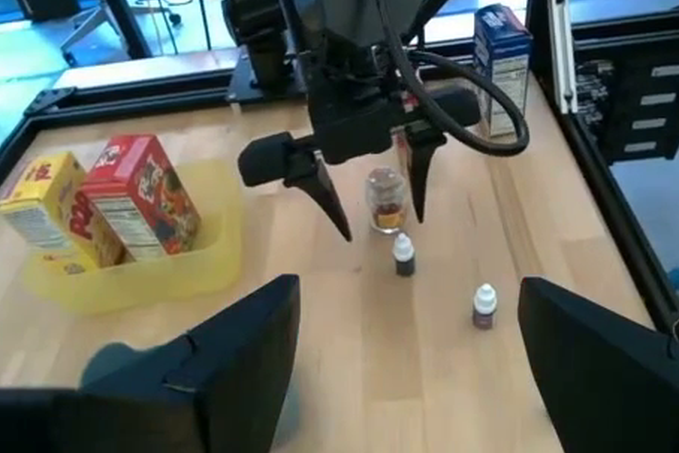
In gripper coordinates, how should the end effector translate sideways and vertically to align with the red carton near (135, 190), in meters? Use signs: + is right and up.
-0.207, -0.068
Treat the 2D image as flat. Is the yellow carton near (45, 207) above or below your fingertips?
Above
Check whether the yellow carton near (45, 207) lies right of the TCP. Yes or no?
No
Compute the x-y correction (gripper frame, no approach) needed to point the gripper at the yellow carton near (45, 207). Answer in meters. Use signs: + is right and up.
-0.276, -0.077
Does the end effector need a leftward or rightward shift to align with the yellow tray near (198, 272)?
left
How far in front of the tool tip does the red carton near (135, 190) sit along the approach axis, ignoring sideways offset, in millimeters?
299
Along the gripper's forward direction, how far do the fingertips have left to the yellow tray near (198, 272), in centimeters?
29.4
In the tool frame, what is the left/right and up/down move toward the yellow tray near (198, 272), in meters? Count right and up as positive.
-0.160, -0.145
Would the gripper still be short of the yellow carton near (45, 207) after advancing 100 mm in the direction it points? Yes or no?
Yes
